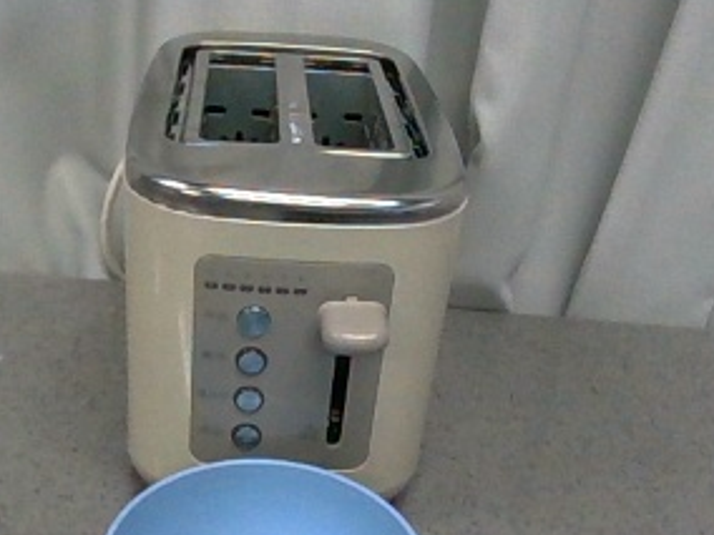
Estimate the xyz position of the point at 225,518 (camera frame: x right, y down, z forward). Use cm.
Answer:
(-6.1, 11.5, 44.9)

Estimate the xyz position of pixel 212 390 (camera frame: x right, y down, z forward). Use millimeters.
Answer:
(-66, 56, 448)

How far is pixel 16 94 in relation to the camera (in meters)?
0.653

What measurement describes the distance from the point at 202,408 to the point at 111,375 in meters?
0.167

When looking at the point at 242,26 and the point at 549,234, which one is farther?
the point at 549,234

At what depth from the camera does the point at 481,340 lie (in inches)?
27.16

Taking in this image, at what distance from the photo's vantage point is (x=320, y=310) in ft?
1.404

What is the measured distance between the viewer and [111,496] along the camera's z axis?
503 millimetres

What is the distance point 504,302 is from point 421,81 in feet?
0.718

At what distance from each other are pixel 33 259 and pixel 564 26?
389 mm

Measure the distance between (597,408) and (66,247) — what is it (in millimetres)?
378

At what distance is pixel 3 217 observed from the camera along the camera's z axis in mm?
692

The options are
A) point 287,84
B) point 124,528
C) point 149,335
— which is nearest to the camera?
point 124,528

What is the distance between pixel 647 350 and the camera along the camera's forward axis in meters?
0.704

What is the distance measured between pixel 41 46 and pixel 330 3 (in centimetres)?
18.6

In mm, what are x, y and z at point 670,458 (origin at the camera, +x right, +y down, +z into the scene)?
(181, 112, 594)

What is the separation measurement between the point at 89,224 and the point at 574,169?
1.091 feet

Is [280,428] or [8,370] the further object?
[8,370]

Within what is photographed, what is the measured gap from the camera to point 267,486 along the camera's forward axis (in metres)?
0.451

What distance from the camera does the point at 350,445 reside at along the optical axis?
470 millimetres

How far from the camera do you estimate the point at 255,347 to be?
43.8 cm

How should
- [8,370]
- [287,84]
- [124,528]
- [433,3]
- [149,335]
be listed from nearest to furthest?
[124,528], [149,335], [287,84], [8,370], [433,3]

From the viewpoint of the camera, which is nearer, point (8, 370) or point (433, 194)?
point (433, 194)
